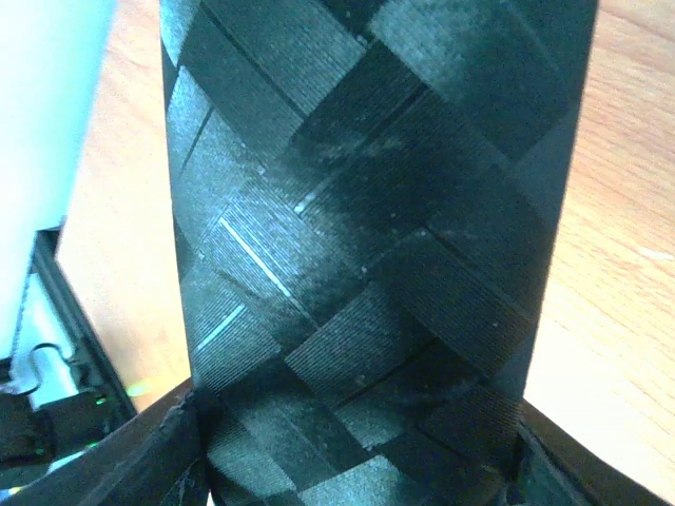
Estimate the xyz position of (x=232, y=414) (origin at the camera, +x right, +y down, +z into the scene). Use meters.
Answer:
(-0.019, 0.029, 0.074)

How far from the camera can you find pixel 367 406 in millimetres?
64

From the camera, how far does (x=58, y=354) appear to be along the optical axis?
0.575m

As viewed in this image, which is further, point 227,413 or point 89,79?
point 89,79

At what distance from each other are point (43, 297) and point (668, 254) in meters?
0.720

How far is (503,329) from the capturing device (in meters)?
0.060

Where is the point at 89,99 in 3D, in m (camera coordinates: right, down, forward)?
(-0.331, -0.202, 0.544)

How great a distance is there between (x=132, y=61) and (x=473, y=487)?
48.4cm

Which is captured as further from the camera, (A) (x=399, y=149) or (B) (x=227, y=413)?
(B) (x=227, y=413)

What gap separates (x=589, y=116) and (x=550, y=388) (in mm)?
128

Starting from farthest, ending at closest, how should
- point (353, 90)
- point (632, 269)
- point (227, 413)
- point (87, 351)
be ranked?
point (87, 351) > point (632, 269) > point (227, 413) > point (353, 90)

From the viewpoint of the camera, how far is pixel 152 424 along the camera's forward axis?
0.215 feet

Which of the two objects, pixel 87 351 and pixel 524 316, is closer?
pixel 524 316

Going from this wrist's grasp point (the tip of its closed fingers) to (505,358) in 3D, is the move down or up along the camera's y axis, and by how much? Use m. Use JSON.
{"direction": "up", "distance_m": 0.016}

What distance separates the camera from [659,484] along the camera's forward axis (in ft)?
0.570

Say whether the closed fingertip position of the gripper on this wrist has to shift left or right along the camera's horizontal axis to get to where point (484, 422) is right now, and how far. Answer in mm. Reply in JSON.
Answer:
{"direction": "right", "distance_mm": 22}

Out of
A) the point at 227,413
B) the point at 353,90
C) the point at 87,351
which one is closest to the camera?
the point at 353,90

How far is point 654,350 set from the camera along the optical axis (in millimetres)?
172

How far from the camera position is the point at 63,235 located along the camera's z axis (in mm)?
558

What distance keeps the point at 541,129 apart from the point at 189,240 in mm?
54

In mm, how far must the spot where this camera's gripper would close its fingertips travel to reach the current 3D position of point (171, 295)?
343

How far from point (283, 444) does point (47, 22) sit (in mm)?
586

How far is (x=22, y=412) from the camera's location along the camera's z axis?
0.400m

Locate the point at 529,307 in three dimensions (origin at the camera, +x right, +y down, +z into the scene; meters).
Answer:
(0.028, 0.008, 0.061)

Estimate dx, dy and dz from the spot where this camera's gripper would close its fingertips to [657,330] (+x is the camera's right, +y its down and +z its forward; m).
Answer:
(0.133, 0.001, 0.075)

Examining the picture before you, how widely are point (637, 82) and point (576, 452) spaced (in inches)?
6.86

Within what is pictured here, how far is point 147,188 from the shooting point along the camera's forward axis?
415mm
